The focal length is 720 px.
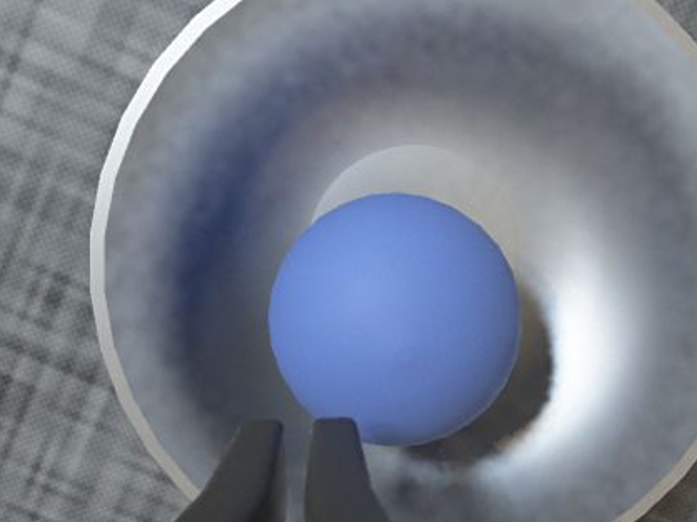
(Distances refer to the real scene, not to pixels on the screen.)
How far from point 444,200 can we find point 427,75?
0.033 meters

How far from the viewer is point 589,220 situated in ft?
0.609

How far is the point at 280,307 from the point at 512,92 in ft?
0.267

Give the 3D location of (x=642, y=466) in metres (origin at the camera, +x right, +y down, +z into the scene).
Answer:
(0.068, 0.047, 0.166)

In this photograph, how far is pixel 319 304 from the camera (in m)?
0.141

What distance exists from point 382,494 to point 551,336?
6.1 cm

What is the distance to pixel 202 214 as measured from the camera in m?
0.178

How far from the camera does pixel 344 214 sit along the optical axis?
15.1cm

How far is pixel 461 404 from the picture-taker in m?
0.143

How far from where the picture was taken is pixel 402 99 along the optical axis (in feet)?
0.604

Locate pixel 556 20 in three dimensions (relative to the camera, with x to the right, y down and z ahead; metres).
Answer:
(0.047, -0.054, 0.161)

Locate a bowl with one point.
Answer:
[486, 129]

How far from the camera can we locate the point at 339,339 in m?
0.138

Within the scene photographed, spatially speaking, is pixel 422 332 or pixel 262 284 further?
pixel 262 284

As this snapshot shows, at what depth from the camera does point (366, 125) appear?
18.6 centimetres

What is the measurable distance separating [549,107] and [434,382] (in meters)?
0.081

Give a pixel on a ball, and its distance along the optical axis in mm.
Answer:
[396,319], 135 mm

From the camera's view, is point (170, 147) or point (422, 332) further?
point (170, 147)
